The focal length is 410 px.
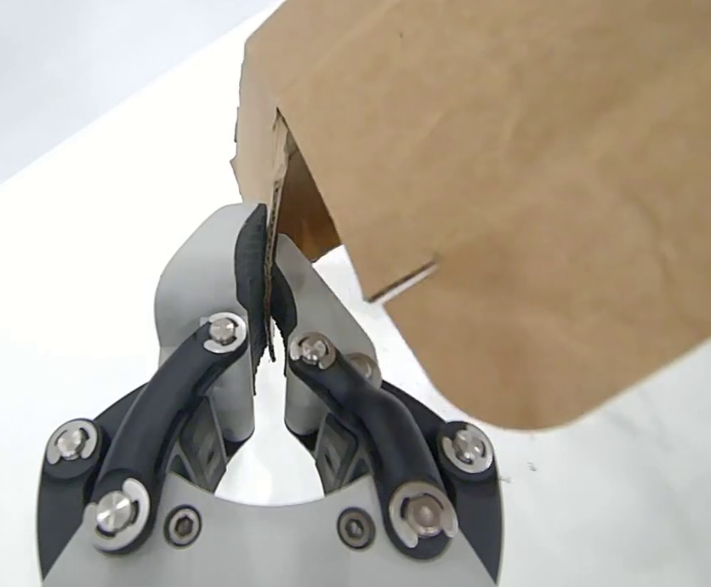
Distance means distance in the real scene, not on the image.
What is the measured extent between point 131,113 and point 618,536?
0.492 metres

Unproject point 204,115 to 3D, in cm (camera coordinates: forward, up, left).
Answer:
(34.4, 16.5, 13.7)

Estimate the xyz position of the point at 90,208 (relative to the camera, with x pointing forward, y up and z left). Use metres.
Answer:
(0.303, 0.069, 0.223)

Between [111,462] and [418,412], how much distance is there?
0.199 ft

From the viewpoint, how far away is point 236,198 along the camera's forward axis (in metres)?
0.323

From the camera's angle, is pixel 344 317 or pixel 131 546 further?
pixel 344 317

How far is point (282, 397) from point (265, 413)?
0.016 metres

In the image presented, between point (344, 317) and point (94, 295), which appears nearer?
point (344, 317)

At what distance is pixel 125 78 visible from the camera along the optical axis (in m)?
1.164

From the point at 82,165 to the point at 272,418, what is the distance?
27.3 centimetres

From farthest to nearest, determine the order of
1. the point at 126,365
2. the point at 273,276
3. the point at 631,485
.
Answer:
the point at 631,485, the point at 126,365, the point at 273,276

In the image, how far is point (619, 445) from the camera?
0.311m

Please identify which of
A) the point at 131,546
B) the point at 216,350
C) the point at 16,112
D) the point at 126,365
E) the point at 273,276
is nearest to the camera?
the point at 131,546

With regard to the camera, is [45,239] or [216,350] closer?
[216,350]

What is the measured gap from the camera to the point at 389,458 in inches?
2.90

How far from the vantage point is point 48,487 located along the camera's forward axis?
6.5 centimetres

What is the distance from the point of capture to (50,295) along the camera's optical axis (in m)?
0.278

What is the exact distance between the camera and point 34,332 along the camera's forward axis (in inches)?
10.59

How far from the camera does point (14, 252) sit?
28.2 cm

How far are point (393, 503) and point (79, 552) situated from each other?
0.154 feet

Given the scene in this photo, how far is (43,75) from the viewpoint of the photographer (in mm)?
1124

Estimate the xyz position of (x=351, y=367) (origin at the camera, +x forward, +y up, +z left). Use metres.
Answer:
(0.090, -0.016, 0.001)

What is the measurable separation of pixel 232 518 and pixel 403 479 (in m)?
0.028
